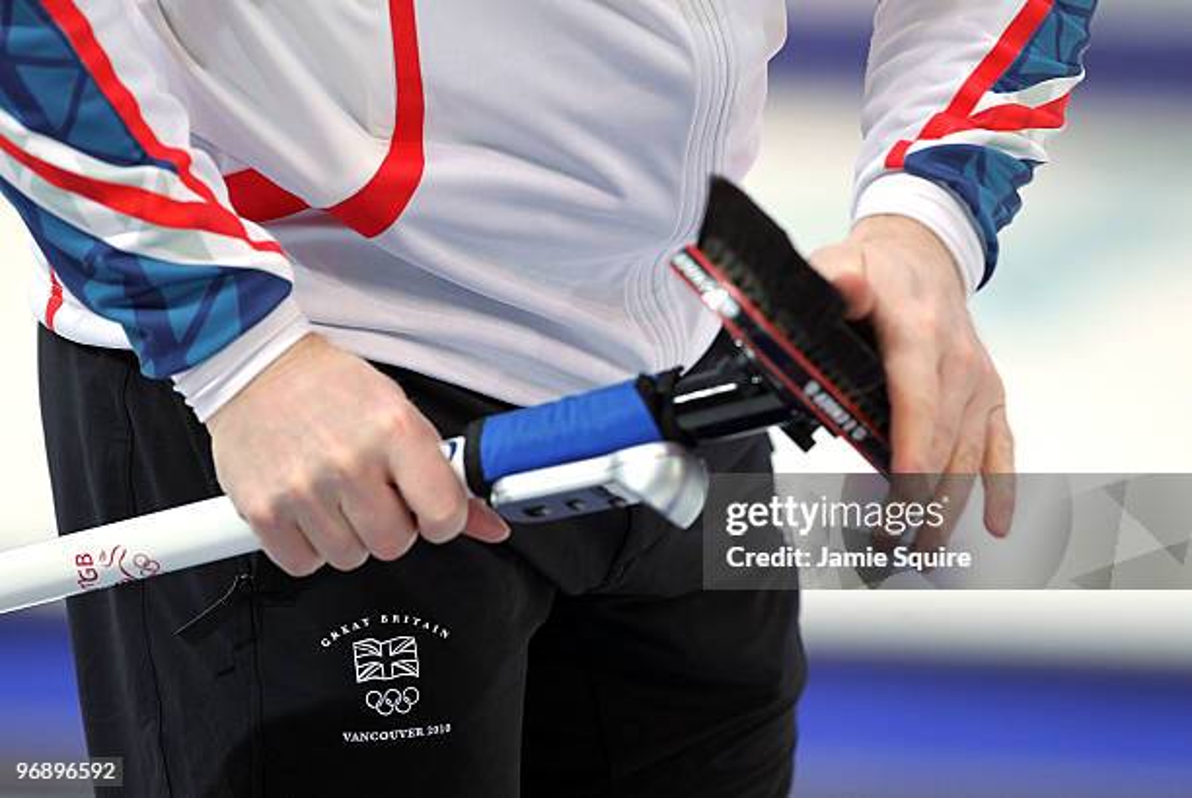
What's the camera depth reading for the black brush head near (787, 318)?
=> Roughly 4.3ft
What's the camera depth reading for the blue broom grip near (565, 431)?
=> Roughly 4.5ft
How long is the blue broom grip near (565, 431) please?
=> Roughly 0.3ft
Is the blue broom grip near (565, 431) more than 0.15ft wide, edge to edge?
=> No
